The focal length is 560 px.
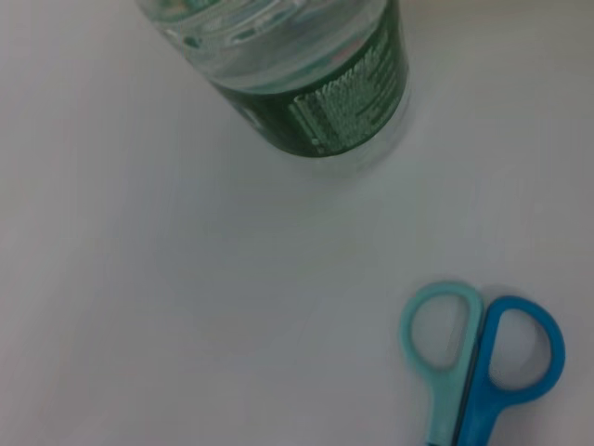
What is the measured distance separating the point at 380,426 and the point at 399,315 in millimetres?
38

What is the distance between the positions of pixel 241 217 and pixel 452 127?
0.088 meters

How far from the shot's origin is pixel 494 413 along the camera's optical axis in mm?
184

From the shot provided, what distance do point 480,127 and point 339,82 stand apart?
8.4 cm

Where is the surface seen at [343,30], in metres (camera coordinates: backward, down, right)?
(-0.131, -0.045, 0.009)

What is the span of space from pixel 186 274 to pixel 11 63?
0.140 metres

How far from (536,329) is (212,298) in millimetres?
118

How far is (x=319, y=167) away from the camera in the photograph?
0.220 meters

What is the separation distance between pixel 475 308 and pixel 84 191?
0.550 ft

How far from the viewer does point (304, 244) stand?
0.215 m

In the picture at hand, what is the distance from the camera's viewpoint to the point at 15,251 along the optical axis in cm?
24.8

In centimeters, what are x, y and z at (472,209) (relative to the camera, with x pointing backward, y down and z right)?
(-20.2, -0.5, 6.1)

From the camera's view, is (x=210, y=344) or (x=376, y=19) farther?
(x=210, y=344)

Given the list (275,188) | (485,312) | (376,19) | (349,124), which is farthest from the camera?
(275,188)

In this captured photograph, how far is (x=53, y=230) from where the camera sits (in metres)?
0.245

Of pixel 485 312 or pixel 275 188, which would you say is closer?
pixel 485 312

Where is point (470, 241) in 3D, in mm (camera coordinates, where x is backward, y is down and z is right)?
(-200, 6, 59)

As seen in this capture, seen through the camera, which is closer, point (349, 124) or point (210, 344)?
point (349, 124)

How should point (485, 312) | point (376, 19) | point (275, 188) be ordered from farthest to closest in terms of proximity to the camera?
point (275, 188) → point (485, 312) → point (376, 19)

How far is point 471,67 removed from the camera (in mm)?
212

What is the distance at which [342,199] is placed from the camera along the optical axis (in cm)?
21.5

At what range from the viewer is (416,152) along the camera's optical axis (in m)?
0.211

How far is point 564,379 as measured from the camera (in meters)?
0.184
